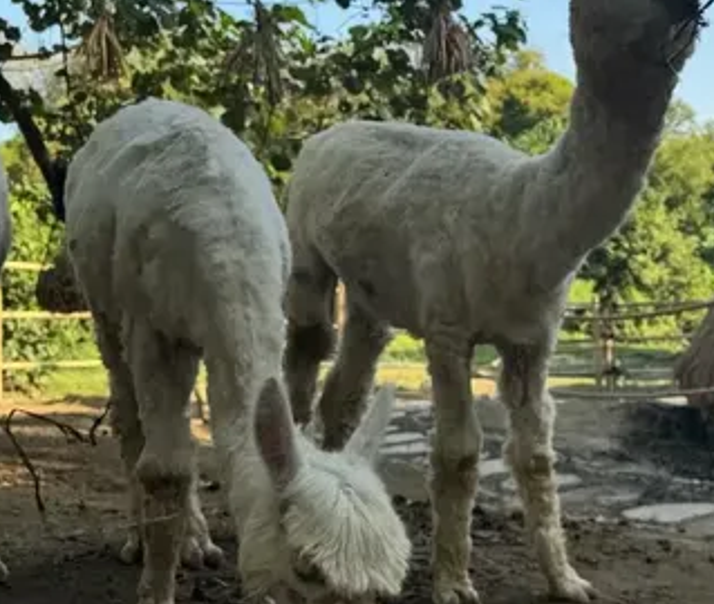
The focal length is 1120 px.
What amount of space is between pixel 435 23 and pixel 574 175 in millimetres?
2920

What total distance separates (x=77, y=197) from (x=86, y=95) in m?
2.94

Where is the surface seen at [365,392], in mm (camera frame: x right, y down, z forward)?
(52, 450, 5691)

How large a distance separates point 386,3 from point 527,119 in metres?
21.6

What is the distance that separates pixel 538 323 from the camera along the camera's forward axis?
4364 mm

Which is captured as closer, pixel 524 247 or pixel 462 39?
pixel 524 247

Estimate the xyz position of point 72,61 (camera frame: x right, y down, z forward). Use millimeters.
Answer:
(-1787, -1529, 7202)

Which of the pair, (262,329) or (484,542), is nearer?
(262,329)

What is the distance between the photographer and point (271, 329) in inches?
142

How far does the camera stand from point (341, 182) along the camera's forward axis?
5234mm

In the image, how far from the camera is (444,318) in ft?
14.7

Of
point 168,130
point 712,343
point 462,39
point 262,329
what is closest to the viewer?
point 262,329

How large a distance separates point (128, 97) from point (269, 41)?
1346 mm

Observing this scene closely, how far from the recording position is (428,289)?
4565mm

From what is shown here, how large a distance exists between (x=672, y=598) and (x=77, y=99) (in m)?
4.87

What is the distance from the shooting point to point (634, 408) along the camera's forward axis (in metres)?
10.5

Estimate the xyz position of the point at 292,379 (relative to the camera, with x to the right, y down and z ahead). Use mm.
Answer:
(-324, 390, 5854)

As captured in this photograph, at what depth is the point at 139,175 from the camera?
414 cm

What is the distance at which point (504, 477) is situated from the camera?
25.1 ft

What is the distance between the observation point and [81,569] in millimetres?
4963

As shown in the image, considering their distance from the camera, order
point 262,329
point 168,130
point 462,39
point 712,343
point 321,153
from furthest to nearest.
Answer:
point 712,343
point 462,39
point 321,153
point 168,130
point 262,329

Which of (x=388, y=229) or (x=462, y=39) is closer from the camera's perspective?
(x=388, y=229)

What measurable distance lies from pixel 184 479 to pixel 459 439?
1.13 meters
